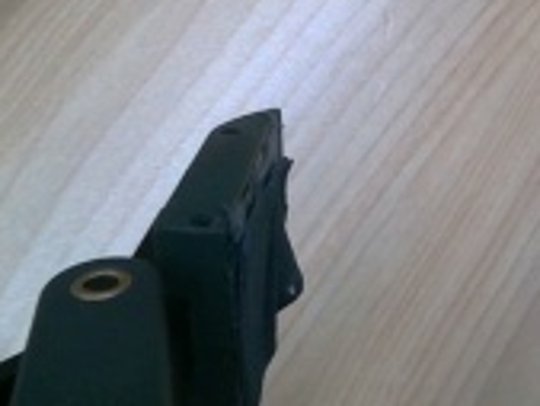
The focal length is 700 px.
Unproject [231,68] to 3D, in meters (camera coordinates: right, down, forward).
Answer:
(-0.009, -0.034, 0.177)

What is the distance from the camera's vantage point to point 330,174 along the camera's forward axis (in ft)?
0.558

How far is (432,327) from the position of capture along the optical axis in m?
0.161

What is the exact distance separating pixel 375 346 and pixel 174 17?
96 millimetres

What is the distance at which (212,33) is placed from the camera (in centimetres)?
17.9

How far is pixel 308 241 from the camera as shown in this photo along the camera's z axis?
0.165m

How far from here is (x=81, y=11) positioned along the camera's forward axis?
0.179 metres

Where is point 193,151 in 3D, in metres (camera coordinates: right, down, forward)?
(-0.018, -0.012, 0.170)

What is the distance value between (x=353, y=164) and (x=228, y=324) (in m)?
0.099

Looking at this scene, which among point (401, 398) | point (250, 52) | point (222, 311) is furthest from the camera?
point (250, 52)

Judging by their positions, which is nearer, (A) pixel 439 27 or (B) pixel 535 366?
(B) pixel 535 366

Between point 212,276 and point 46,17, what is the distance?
12.5 centimetres

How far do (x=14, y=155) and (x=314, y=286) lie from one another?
7.6 centimetres

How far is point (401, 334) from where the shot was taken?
0.161m

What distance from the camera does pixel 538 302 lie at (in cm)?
16.4

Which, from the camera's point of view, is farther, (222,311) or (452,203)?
(452,203)

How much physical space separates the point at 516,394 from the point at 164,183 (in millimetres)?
95

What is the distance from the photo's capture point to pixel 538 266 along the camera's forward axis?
0.544ft

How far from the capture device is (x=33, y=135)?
170 mm

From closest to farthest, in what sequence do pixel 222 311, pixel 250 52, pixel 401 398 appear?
1. pixel 222 311
2. pixel 401 398
3. pixel 250 52

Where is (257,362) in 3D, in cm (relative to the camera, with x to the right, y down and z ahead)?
(-0.1, 2.0, 8.9)

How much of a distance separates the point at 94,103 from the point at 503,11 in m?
0.112
